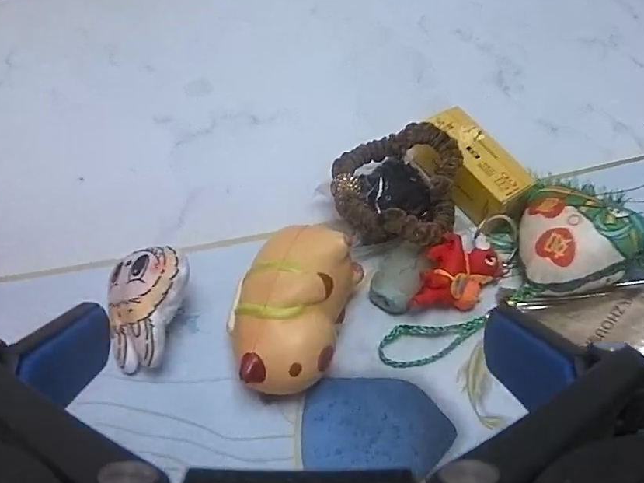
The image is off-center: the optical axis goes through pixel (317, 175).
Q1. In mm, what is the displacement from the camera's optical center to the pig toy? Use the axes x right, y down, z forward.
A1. (-3, 57, 227)

